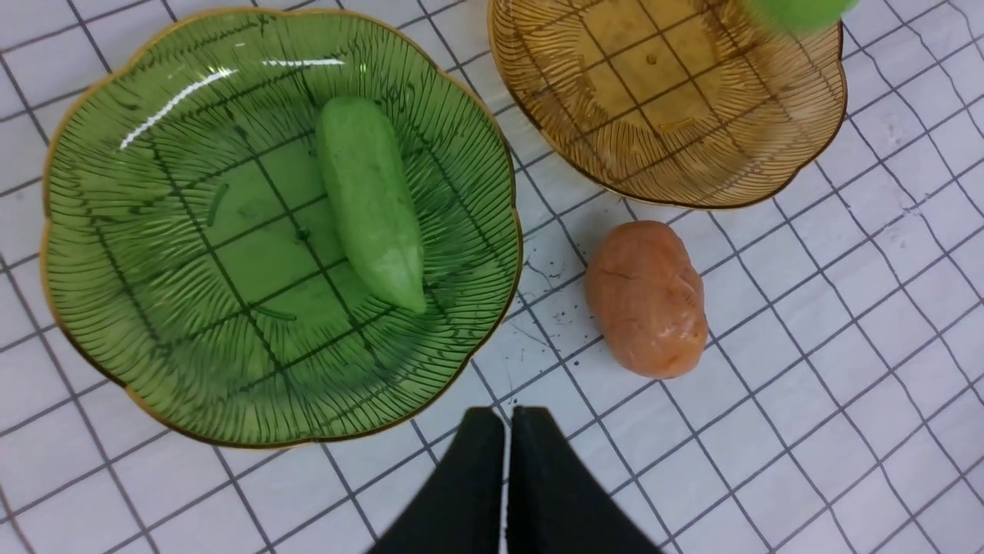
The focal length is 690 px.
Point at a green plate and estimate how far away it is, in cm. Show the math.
Location: (114, 230)
Endpoints: (44, 227), (520, 227)
Size in the image = 520 - 44 = 476 px
Physical size ≈ 24.5 cm
Depth = focal length × physical size / size in the image = 690 × 24.5 / 476 = 35.5 cm
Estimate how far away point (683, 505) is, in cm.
41.4
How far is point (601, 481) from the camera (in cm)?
40.8
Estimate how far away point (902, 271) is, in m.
0.49
